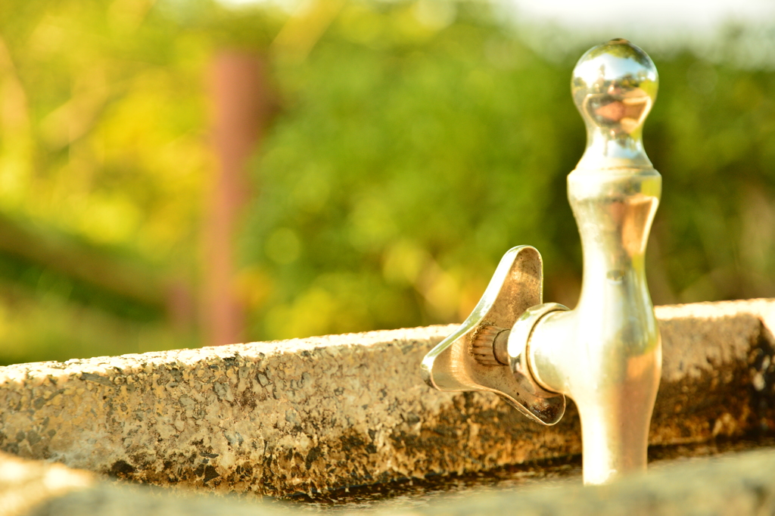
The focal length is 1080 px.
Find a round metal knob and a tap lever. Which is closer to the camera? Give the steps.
Round metal knob: pixel (614, 104), depth ≈ 36.1 cm
Tap lever: pixel (491, 340), depth ≈ 42.1 cm
Comparison: 36.1 < 42.1
Answer: round metal knob
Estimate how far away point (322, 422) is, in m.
0.446
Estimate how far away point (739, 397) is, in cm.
53.8
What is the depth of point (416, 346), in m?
0.479
